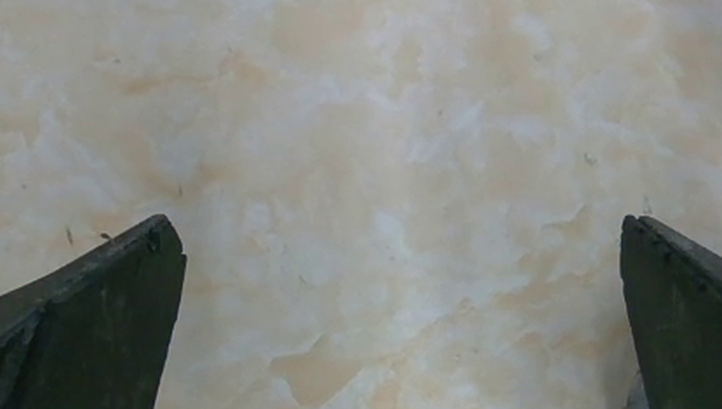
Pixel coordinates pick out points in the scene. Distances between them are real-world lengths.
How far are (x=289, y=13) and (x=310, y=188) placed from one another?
0.097m

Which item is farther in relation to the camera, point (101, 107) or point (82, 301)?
point (101, 107)

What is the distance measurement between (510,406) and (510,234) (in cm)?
8.3

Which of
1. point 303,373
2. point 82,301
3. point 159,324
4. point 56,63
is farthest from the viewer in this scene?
point 56,63

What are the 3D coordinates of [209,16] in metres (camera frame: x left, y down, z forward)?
(0.080, -0.100, 0.398)

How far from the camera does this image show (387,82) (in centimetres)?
39.5

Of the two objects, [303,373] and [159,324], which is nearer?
[159,324]

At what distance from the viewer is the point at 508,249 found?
0.380 meters

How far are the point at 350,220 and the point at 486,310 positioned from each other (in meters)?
0.081

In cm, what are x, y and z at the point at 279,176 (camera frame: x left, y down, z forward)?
(4.1, -1.5, 38.3)

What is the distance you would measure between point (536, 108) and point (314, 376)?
0.178 m

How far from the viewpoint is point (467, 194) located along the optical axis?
38.5cm

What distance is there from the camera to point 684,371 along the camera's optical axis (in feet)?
0.379

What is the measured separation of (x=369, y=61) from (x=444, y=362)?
0.520 ft

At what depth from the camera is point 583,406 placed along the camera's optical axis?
36.7 centimetres

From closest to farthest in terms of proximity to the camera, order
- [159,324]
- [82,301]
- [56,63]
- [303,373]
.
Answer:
[82,301]
[159,324]
[303,373]
[56,63]

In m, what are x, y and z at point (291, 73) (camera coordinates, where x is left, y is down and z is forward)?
(0.036, -0.069, 0.394)

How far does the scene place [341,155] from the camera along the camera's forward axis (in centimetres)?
38.6

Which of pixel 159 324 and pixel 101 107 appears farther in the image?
pixel 101 107

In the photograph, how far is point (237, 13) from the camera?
0.399 metres

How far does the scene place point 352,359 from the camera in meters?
0.367

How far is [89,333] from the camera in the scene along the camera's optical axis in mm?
108

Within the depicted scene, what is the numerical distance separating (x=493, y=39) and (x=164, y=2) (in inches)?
7.00
